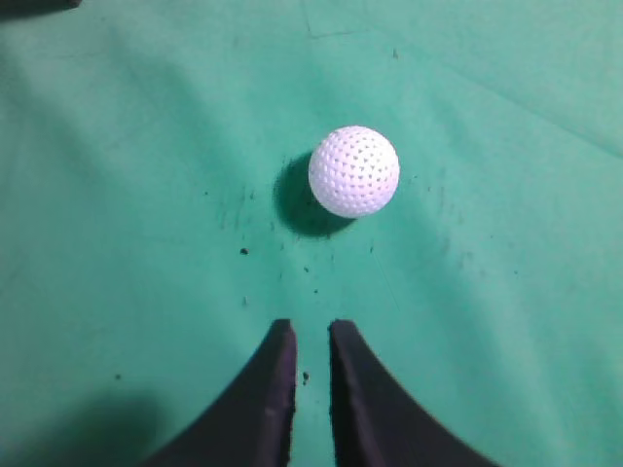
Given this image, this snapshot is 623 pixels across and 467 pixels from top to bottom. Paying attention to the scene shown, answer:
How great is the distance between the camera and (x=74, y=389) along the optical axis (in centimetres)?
22.4

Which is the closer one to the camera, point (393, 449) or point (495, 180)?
point (393, 449)

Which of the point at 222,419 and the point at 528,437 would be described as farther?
the point at 528,437

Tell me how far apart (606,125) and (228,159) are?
0.623 feet

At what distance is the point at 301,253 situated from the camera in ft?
0.763

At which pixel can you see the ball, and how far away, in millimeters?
(355, 170), 202 millimeters

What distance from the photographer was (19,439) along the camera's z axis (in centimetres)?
22.2

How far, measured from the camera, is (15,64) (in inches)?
9.27

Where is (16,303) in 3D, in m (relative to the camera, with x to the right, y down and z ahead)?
(-0.140, 0.041, 0.226)

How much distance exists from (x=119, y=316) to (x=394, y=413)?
0.604 feet

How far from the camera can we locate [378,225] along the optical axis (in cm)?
23.5

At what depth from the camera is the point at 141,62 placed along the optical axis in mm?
238

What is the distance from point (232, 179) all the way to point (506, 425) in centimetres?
17.7

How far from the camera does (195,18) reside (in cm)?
24.1

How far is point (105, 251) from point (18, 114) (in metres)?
0.080

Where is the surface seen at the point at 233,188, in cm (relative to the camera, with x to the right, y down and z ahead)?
(-3.9, -1.4, 23.3)

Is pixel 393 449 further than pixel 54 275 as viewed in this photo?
No

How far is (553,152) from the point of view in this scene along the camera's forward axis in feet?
0.785
